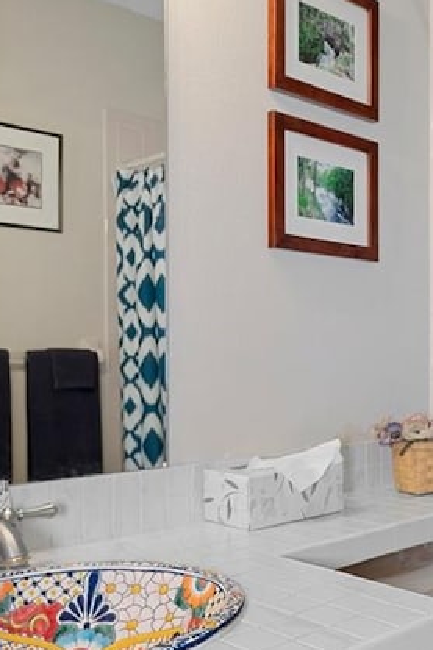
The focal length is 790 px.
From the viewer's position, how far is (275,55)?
59.6 inches

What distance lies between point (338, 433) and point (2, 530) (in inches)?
31.4

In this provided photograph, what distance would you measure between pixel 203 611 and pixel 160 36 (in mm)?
939

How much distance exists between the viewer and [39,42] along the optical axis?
124cm

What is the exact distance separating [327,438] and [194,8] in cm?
85

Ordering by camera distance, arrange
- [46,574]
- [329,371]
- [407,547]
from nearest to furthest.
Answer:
[46,574]
[407,547]
[329,371]

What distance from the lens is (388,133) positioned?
5.82 feet

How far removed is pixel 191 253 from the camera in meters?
1.40

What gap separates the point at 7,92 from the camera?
3.93 feet

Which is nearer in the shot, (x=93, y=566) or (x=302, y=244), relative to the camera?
(x=93, y=566)

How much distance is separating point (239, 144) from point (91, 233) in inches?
14.4

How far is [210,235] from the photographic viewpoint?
1428mm

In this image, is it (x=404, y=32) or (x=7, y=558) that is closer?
(x=7, y=558)

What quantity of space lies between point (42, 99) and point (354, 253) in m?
0.72

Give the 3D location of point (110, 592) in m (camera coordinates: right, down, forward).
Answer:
(-0.14, 0.36, 1.05)

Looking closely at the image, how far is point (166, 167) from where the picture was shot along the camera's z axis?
137 centimetres

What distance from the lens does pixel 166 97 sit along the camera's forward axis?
137 centimetres

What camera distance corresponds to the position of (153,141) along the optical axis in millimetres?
1354

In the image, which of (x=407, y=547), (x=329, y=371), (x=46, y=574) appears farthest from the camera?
(x=329, y=371)

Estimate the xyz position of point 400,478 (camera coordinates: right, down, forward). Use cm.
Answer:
(39, 32, 159)

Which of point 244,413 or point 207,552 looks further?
point 244,413

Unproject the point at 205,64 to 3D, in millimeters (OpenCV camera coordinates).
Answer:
(-15, -459, 1432)

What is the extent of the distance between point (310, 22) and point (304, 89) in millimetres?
145
